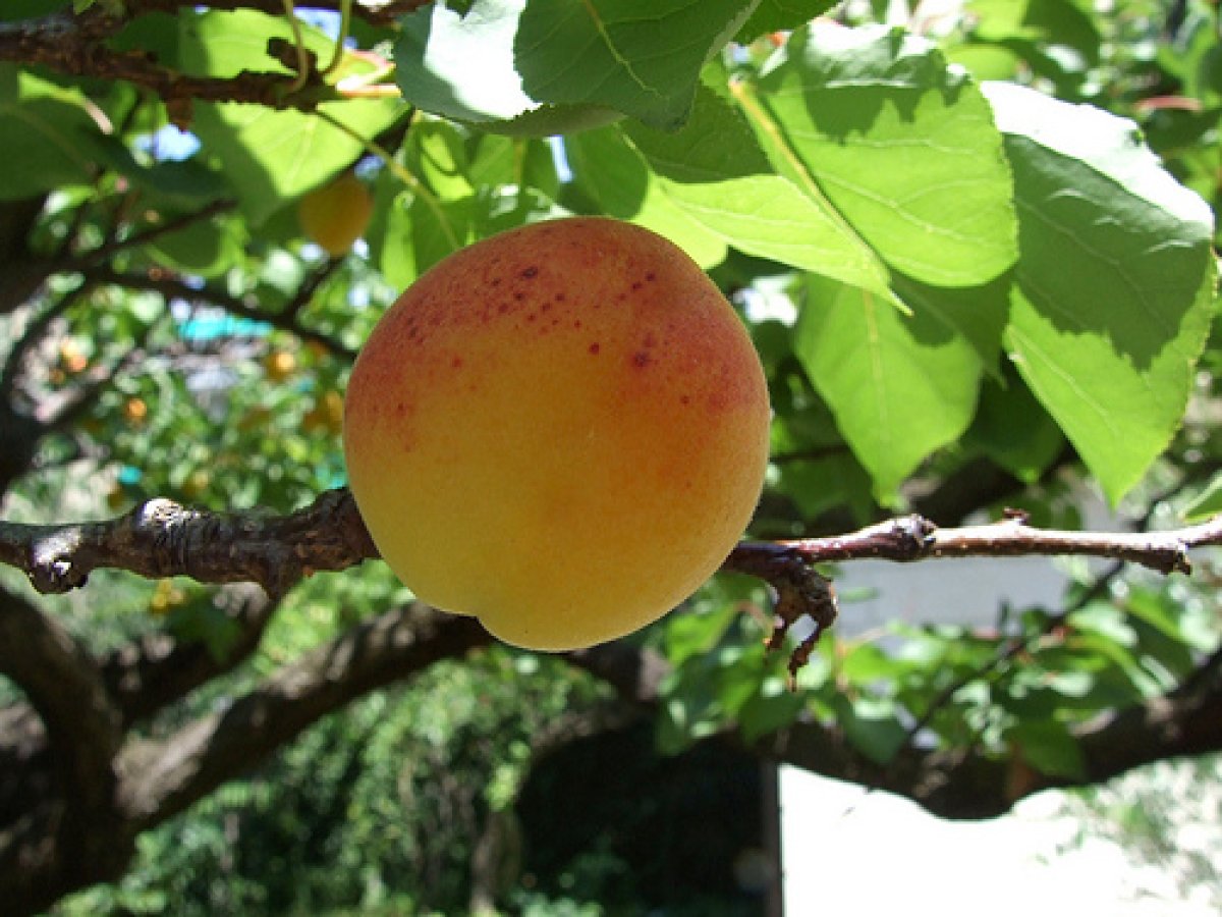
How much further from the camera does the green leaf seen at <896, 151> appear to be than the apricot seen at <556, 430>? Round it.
5 centimeters.
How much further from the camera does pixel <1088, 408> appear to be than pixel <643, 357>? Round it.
5 centimeters.
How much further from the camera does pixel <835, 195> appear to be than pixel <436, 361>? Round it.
5 centimeters.
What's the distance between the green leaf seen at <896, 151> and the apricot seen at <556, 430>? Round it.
8 centimeters.
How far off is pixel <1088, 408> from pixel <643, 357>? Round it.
9 centimeters.
